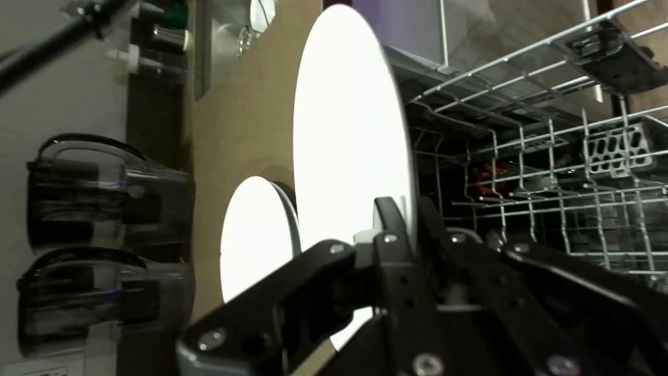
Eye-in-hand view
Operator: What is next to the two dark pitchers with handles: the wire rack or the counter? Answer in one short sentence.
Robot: The counter is next to the two dark pitchers.
Operator: For this image, determine the depth of the white plate at pixel [349, 125]. (in meters) Format: JSON
Robot: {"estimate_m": 0.253}
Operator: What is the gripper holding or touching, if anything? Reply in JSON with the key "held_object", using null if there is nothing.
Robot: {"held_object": "white plate"}
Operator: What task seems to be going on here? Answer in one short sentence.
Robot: The gripper seems to be moving dishes between the counter and the dishwasher.
Operator: Judging from the image, how far is the spot at [156, 86] from the spot at [205, 133]? (in meters) Format: JSON
Robot: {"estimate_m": 0.289}
Operator: What depth would a depth sensor at the camera report for the spot at [205, 133]? (in meters) Format: JSON
Robot: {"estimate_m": 0.731}
Operator: What distance separates the white plate at pixel [349, 125] from the spot at [96, 149]? (in meters) Format: JSON
Robot: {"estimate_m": 0.586}
